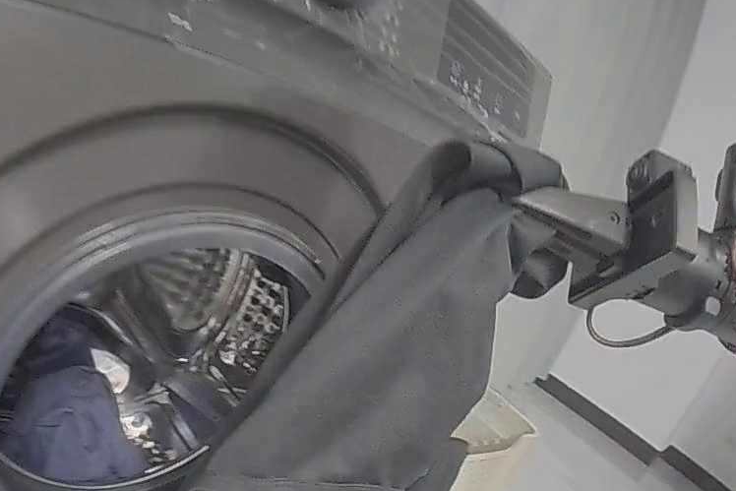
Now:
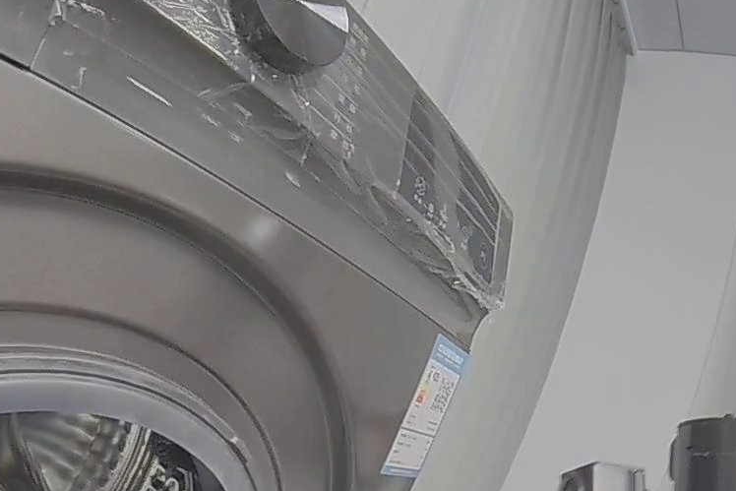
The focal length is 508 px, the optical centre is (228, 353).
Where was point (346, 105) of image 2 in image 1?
[392, 21]
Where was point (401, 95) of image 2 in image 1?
[440, 0]
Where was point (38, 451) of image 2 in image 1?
[157, 281]
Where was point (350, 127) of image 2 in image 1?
[395, 37]
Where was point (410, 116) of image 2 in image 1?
[448, 15]
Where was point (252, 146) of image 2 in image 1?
[321, 64]
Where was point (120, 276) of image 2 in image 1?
[236, 162]
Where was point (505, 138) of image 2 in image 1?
out of view
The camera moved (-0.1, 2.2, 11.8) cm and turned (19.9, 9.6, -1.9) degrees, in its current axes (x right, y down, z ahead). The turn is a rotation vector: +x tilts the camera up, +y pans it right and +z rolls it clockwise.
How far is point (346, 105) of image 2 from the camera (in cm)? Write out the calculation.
In image 1: (392, 21)
Lens distortion: too large to triangulate
Estimated depth ≈ 23.5 cm
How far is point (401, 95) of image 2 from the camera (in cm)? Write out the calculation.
In image 1: (440, 0)
Lens distortion: too large to triangulate
Estimated depth ≈ 26.9 cm
